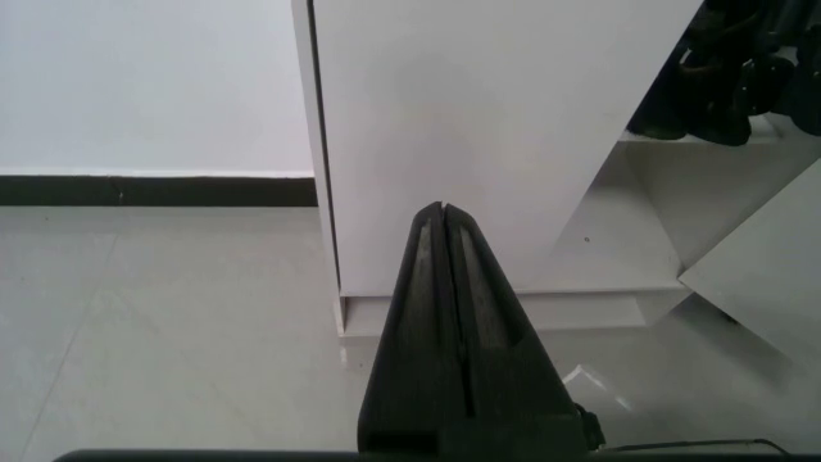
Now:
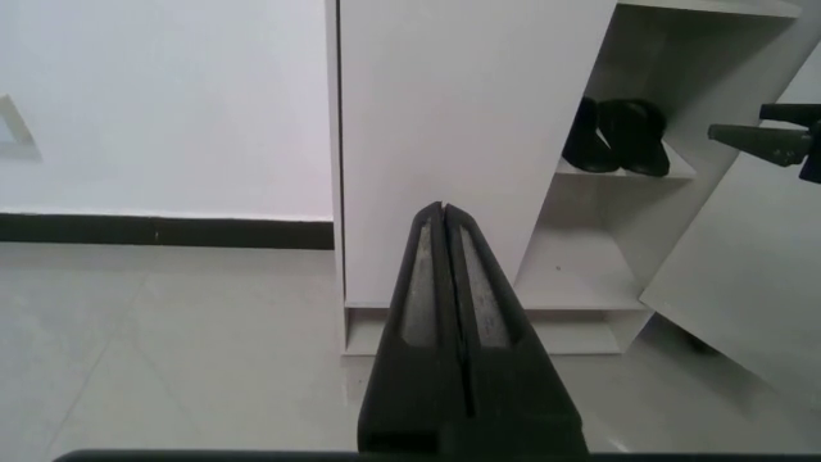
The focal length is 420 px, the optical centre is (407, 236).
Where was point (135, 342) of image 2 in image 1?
[106, 323]
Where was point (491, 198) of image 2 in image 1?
[523, 181]
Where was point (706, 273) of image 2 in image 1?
[773, 264]
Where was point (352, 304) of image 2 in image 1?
[347, 294]
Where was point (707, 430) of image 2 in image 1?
[734, 415]
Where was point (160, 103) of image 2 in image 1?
[94, 36]
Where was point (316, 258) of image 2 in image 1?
[305, 217]
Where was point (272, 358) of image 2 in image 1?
[261, 341]
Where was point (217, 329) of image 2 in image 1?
[198, 306]
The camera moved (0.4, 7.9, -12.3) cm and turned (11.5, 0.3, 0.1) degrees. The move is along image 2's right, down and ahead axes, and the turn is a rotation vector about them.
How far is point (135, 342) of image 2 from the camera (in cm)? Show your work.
Match in image 1: (106, 323)
Lens distortion: small
Without the rotation = (106, 323) rotated by (-11.5, -0.3, -0.1) degrees = (83, 417)
Parallax in y = 417 - 342 = 75 px
Pixels from centre = 417 - 236 = 181 px
Depth = (focal length * move down - pixels from centre * move ahead) / parallax = (420 * 7.9 - 181 * (-12.3)) / 75 = (3318 - (-2226.3)) / 75 = 5544.3 / 75 = 73.9 cm
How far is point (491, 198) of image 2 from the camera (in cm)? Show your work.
Match in image 1: (523, 181)
Lens distortion: small
Without the rotation = (523, 181) rotated by (-11.5, -0.3, -0.1) degrees = (520, 265)
Parallax in y = 265 - 198 = 67 px
Pixels from centre = 265 - 236 = 29 px
Depth = (focal length * move down - pixels from centre * move ahead) / parallax = (420 * 7.9 - 29 * (-12.3)) / 67 = (3318 - (-356.7)) / 67 = 3674.7 / 67 = 54.8 cm
